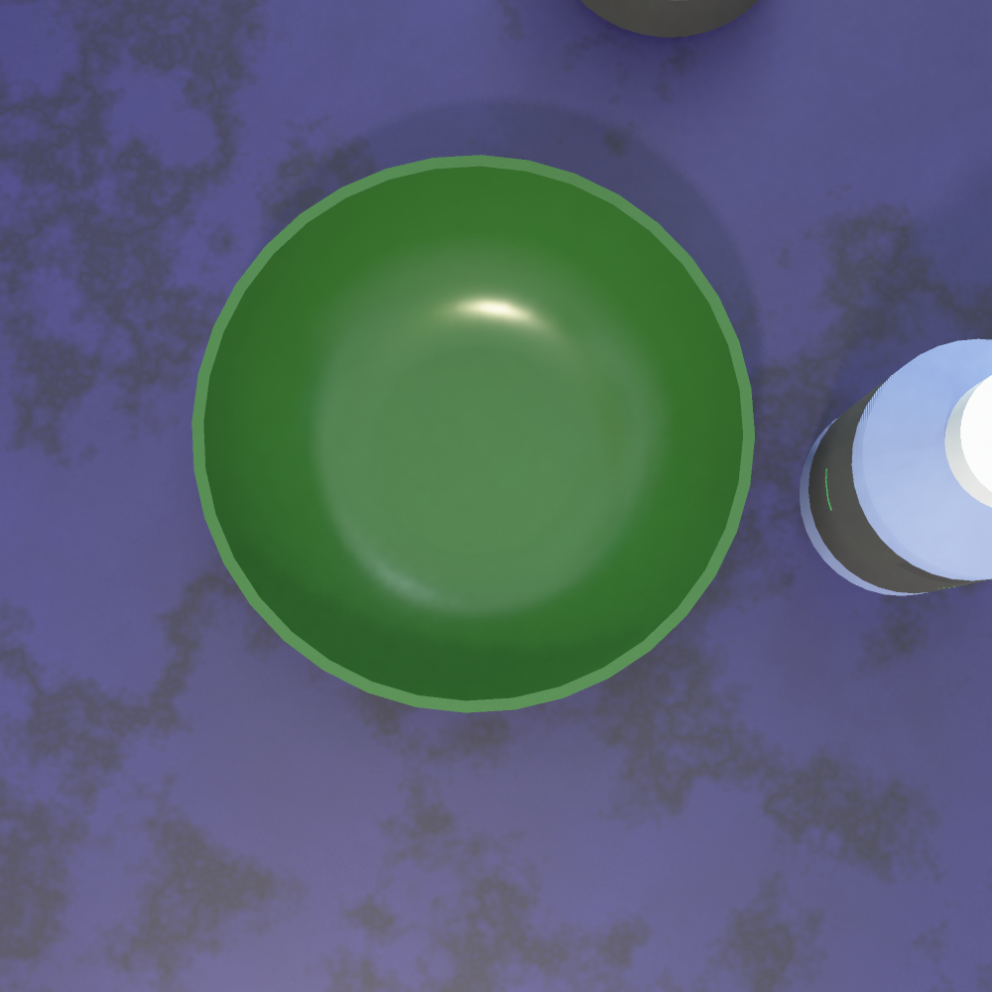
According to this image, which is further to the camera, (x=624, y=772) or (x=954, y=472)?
(x=624, y=772)

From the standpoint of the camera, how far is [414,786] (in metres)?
0.48

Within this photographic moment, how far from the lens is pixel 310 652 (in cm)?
44.1

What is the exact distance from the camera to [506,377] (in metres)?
0.49

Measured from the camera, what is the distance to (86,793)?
1.577 feet

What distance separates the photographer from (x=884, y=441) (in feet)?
1.31

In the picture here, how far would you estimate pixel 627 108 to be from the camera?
1.644 ft

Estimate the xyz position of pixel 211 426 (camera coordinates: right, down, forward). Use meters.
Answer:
(-0.073, -0.018, 0.451)

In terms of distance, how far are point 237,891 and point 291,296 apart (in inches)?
6.40

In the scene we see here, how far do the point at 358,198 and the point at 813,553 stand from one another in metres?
0.16

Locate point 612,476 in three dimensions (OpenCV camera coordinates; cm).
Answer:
(3.2, -0.5, 48.5)

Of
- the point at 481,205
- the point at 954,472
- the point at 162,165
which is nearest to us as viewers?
the point at 954,472

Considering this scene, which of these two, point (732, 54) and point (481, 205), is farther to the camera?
point (732, 54)

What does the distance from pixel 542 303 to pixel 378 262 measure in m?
0.05

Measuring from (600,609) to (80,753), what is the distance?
0.15 meters

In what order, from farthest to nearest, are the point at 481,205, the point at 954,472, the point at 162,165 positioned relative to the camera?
the point at 162,165
the point at 481,205
the point at 954,472

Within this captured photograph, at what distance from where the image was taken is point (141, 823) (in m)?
0.48

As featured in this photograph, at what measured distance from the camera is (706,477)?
461 millimetres

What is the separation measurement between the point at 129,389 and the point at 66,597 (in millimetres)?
61

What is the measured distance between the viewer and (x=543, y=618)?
1.547 ft

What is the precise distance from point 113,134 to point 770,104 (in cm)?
18.8

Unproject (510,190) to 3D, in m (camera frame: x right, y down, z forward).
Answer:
(0.004, -0.081, 0.463)
